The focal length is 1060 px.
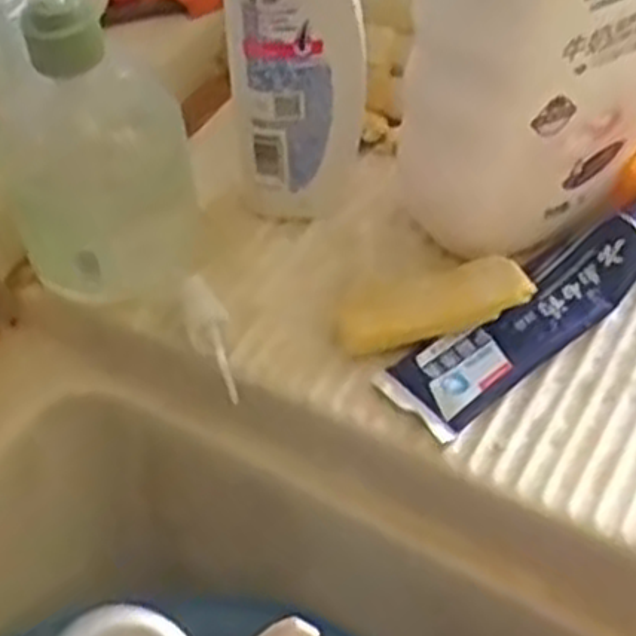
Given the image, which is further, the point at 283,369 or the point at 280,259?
the point at 280,259

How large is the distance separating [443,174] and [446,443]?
11.6 centimetres

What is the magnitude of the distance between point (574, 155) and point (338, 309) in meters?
0.124

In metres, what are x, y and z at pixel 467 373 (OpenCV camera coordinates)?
(0.063, 0.024, 0.451)

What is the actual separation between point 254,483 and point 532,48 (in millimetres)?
230

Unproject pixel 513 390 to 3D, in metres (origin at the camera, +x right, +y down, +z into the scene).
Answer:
(0.083, 0.031, 0.452)

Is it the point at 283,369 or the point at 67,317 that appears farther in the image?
the point at 67,317

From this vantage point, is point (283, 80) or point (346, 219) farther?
point (346, 219)

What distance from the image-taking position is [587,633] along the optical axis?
0.439 m

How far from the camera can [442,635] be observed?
490 millimetres

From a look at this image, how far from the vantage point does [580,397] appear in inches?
17.83

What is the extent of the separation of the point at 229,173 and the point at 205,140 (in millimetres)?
20

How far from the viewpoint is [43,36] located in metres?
0.413

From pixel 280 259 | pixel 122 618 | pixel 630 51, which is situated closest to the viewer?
pixel 122 618

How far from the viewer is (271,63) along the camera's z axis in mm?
460

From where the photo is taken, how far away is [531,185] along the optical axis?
47.3 centimetres

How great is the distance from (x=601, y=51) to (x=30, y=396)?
301mm

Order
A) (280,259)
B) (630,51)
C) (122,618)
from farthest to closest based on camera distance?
(280,259), (630,51), (122,618)

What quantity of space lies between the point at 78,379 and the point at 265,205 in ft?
0.415

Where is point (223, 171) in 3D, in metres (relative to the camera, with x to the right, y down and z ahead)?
(-0.047, -0.073, 0.529)

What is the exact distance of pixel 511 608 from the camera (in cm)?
45.2

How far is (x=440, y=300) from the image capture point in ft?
1.548

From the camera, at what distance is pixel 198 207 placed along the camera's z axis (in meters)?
0.512
